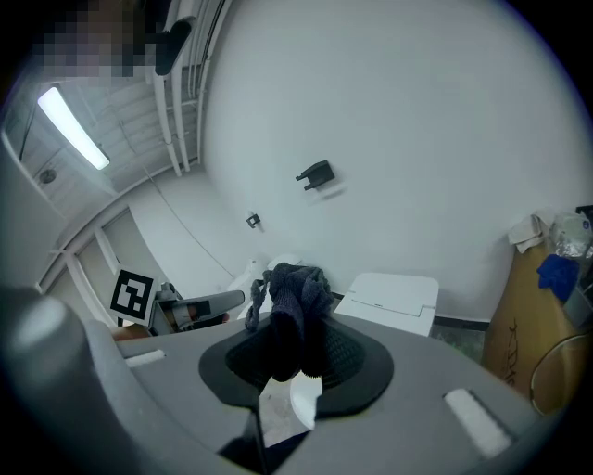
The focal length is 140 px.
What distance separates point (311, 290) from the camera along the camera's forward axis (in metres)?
0.092

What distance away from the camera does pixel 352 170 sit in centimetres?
56.2

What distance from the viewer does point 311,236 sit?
1050 mm

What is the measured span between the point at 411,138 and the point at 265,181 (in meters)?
1.007

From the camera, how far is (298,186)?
0.856 metres

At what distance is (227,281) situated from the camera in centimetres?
235.9

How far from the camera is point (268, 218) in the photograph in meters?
1.420

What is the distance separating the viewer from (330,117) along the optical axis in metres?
0.475

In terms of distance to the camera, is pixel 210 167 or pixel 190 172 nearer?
pixel 210 167

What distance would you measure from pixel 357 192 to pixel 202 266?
8.437ft

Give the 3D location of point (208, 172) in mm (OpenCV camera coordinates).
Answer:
(-1531, -1212, 2075)

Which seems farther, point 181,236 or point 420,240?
point 181,236

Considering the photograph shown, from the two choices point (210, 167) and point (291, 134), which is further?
point (210, 167)

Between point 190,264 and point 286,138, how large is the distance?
8.047ft

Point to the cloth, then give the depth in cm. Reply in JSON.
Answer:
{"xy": [295, 296], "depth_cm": 9.2}

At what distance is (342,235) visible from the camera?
827 millimetres

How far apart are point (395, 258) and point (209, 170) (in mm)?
2696

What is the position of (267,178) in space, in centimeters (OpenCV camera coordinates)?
(-23.1, -49.8, 104.5)
